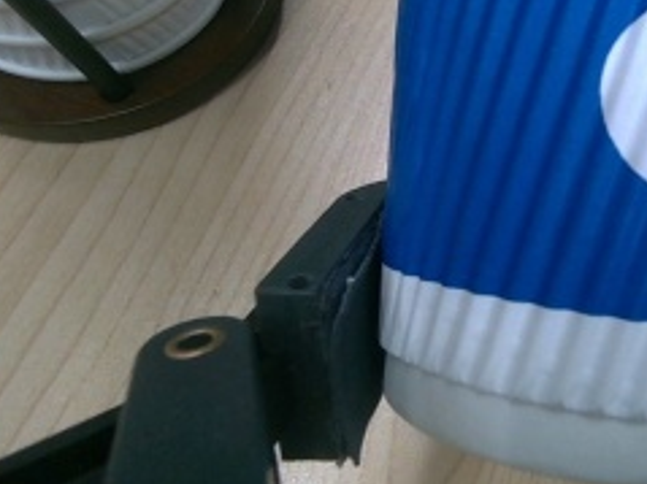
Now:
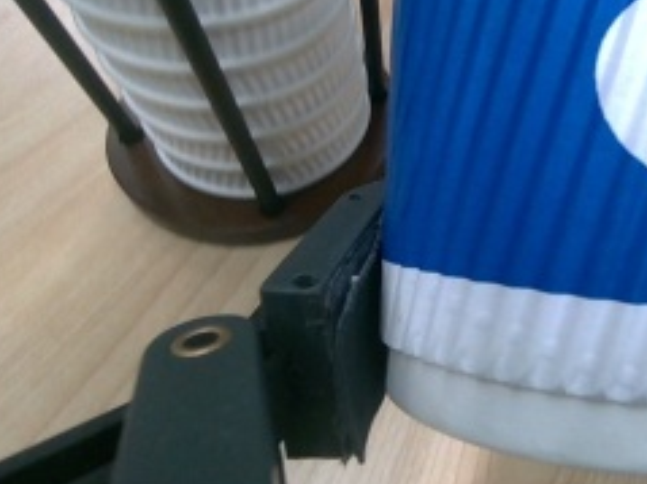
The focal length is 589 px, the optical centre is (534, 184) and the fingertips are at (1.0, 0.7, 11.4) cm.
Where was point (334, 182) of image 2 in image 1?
[195, 53]
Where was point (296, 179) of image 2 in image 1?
[140, 51]
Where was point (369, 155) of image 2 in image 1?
[238, 15]
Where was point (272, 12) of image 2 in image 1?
out of view
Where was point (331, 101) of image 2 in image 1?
out of view
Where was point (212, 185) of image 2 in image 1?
[27, 66]
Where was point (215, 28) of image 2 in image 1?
out of view
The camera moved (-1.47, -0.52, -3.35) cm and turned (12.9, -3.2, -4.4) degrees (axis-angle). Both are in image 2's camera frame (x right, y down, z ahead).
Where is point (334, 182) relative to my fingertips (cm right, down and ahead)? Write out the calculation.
In image 1: (195, 53)
Lens distortion: small
Without the rotation = (195, 53) rotated by (-12.9, 3.2, 4.4) degrees = (252, 167)
Parallax in x = 252 − 334 = -82 px
Pixels from centre = 252 − 534 = -282 px
Depth = (focal length × move right − pixels from centre × move ahead) / parallax = (589 × (-1.47) − (-282) × (-3.35)) / (-82) = (-865.83 − 944.7) / (-82) = -1810.53 / (-82) = 22.1 cm
Right of the camera = (x − centre x) × depth / focal length = (334 − 534) × 22.1 / 589 = -7.5 cm
Down from the camera = (y − centre y) × depth / focal length = (182 − 184) × 22.1 / 589 = -0.1 cm
Offset = (right, down, depth) − fingertips = (-7.5, -0.1, 22.1) − (1.0, 0.7, 11.4) = (-8.5, -0.8, 10.7) cm
Would the fingertips close on that exact spot? no
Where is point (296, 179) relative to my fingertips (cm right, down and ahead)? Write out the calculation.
In image 1: (140, 51)
Lens distortion: small
Without the rotation = (140, 51) rotated by (-12.9, 3.2, 4.4) degrees = (202, 161)
Parallax in x = 202 − 296 = -94 px
Pixels from centre = 202 − 534 = -332 px
Depth = (focal length × move right − pixels from centre × move ahead) / parallax = (589 × (-1.47) − (-332) × (-3.35)) / (-94) = (-865.83 − 1112.2) / (-94) = -1978.03 / (-94) = 21.0 cm
Right of the camera = (x − centre x) × depth / focal length = (296 − 534) × 21.0 / 589 = -8.5 cm
Down from the camera = (y − centre y) × depth / focal length = (179 − 184) × 21.0 / 589 = -0.2 cm
Offset = (right, down, depth) − fingertips = (-8.5, -0.2, 21.0) − (1.0, 0.7, 11.4) = (-9.5, -0.9, 9.6) cm
Would the fingertips close on that exact spot? no
